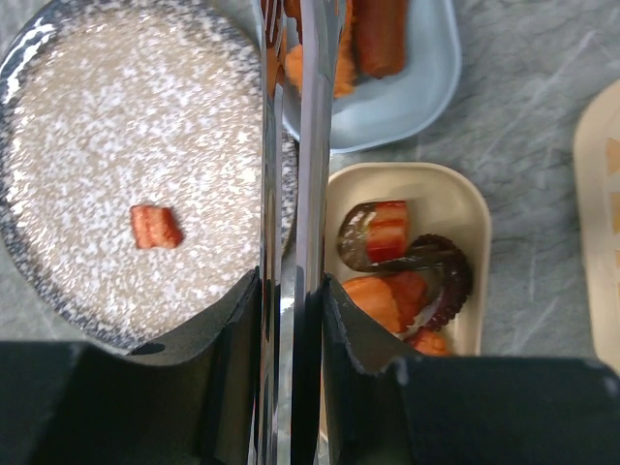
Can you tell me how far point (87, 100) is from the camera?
293 mm

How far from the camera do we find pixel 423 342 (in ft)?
0.800

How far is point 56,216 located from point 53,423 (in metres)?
0.349

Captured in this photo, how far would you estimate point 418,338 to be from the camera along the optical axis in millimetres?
246

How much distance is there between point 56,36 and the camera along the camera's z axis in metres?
0.285

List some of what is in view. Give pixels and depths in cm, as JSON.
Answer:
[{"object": "speckled plate", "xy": [97, 116], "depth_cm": 29.3}, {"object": "blue tub", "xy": [407, 87], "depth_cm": 23.8}, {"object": "cream tub", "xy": [426, 201], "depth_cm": 24.3}]

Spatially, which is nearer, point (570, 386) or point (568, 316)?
point (570, 386)

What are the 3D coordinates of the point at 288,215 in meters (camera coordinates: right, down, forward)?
(-0.014, -0.013, 0.252)

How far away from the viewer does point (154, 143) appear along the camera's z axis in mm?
284

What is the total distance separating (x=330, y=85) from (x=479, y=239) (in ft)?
0.454

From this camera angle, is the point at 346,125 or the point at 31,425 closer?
the point at 31,425

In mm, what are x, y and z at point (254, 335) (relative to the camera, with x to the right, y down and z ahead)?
(-16, 30, 113)

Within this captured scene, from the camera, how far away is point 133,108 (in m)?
0.284

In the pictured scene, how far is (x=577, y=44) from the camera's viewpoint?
21.2 centimetres

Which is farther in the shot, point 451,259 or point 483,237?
point 451,259

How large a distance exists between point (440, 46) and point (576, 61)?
0.253 feet

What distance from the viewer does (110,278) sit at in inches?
12.49

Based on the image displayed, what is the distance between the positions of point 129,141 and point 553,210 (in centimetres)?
29.9
